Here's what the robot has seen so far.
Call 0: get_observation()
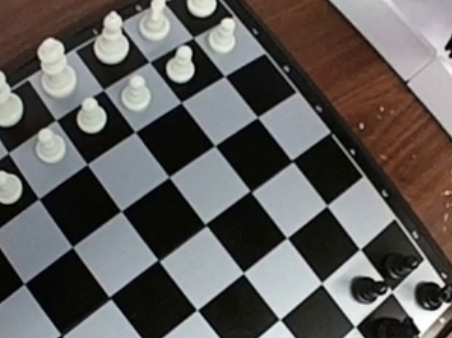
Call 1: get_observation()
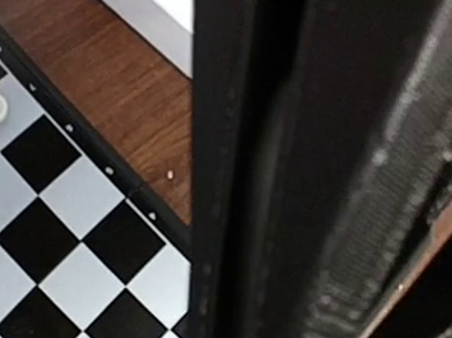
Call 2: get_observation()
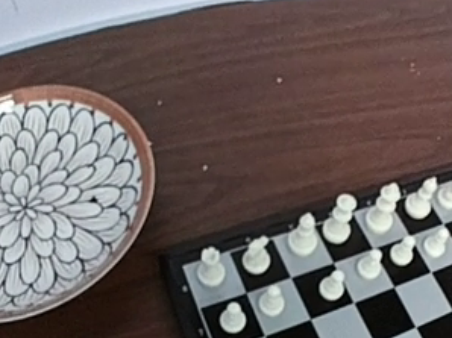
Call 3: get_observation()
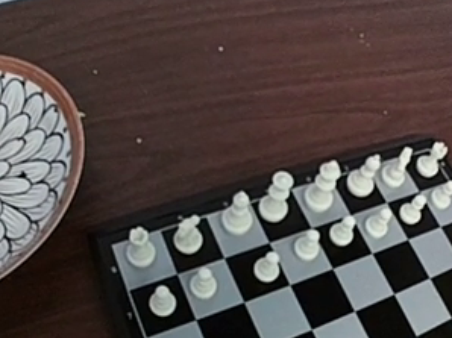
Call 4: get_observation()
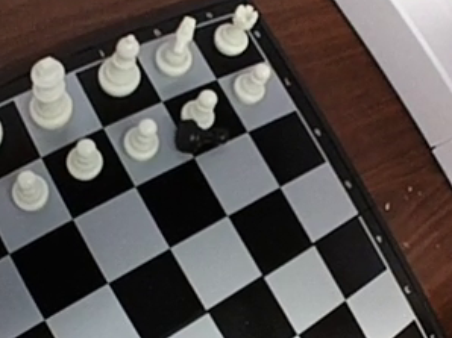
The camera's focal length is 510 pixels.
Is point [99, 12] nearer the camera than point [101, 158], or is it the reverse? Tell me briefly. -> Point [101, 158], I think.
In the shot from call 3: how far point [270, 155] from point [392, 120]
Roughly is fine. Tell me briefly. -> I'd say 118 mm.
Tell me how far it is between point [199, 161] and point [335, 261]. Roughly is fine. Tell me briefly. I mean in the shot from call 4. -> 83 mm
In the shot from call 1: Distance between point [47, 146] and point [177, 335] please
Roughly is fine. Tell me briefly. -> 119 mm
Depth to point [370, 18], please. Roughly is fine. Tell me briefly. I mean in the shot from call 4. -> I'd estimate 299 mm.
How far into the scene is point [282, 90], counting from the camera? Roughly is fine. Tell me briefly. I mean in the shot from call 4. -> Maybe 267 mm.
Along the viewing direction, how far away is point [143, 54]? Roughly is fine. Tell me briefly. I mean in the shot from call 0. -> I'd estimate 293 mm.
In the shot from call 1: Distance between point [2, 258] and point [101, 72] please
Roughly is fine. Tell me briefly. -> About 122 mm.
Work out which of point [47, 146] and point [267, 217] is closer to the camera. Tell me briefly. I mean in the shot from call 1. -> Point [267, 217] sits closer.
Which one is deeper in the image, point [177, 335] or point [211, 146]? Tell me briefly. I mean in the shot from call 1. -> The farther one is point [177, 335].
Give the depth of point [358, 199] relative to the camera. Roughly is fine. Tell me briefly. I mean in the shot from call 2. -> Somewhere near 369 mm.
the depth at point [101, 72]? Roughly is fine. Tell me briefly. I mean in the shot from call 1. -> Maybe 295 mm.
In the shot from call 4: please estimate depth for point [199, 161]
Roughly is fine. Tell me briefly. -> Depth: 240 mm.
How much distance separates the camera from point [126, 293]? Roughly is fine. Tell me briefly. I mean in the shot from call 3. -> Roughly 300 mm from the viewpoint.
